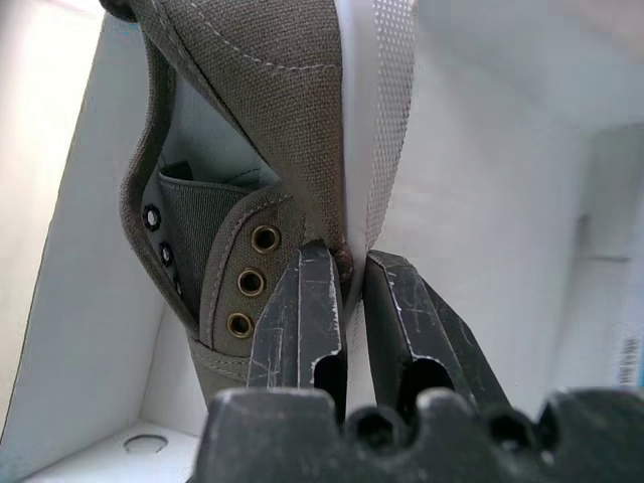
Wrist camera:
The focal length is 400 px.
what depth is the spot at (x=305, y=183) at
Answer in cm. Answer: About 8.4 cm.
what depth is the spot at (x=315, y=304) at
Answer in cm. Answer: About 6.8 cm.
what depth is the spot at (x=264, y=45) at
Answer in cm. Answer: About 7.5 cm.
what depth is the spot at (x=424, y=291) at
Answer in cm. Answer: About 7.4 cm.
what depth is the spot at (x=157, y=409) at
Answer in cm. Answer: About 24.4 cm.
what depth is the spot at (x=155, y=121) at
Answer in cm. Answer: About 11.3 cm.
